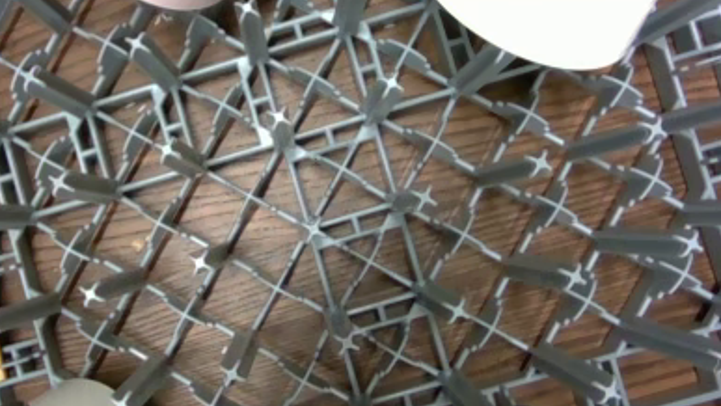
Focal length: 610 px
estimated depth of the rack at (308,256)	356 mm
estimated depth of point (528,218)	371 mm
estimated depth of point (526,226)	367 mm
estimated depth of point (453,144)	368 mm
